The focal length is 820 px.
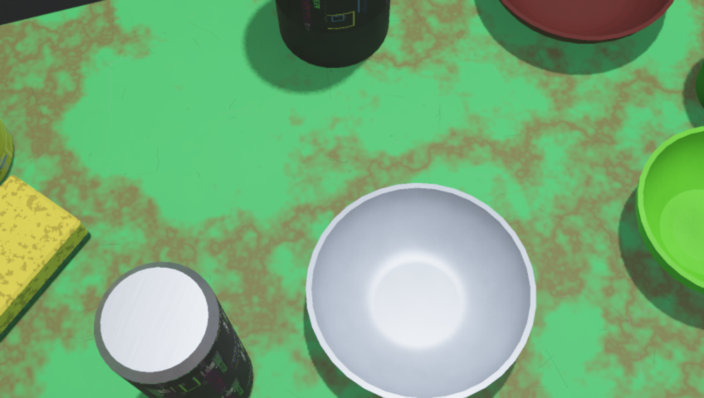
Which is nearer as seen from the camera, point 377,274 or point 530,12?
point 377,274

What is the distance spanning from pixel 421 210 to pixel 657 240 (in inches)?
5.63

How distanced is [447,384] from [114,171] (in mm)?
246

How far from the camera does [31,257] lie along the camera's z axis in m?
0.471

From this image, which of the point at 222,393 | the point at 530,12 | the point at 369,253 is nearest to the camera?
the point at 222,393

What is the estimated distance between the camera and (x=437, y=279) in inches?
19.11

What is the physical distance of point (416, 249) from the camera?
0.493m

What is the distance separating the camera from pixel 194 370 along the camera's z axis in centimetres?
34.2

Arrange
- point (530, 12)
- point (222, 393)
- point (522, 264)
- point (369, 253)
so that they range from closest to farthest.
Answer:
point (222, 393) < point (522, 264) < point (369, 253) < point (530, 12)

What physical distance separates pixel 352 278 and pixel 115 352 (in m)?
0.175

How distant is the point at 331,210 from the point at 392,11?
15.5 centimetres

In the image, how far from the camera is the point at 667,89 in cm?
54.1

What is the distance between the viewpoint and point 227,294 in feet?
1.597

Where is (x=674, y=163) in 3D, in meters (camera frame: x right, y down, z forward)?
(0.196, -0.021, 0.497)

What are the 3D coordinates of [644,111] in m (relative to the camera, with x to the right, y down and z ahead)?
(0.191, -0.057, 0.534)

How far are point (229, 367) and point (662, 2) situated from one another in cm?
36.5

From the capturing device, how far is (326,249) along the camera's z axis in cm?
46.8

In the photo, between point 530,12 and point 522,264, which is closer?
point 522,264

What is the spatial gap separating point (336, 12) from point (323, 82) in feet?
0.207

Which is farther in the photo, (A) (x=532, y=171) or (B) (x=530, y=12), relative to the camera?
(B) (x=530, y=12)

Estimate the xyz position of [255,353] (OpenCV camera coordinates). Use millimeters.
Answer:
(-56, 89, 473)

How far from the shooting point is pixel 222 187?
20.25 inches

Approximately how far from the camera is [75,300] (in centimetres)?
48.6
